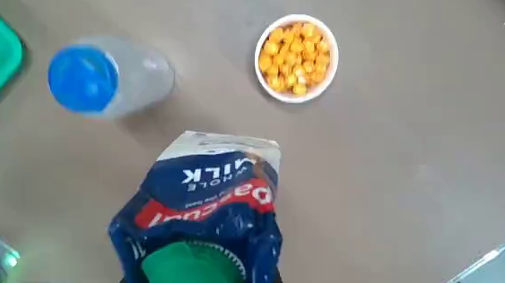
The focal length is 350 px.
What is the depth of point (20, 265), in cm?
64.3
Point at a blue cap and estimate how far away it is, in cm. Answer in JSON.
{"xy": [83, 76], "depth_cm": 31.7}
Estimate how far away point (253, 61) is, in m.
0.546
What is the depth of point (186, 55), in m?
0.547
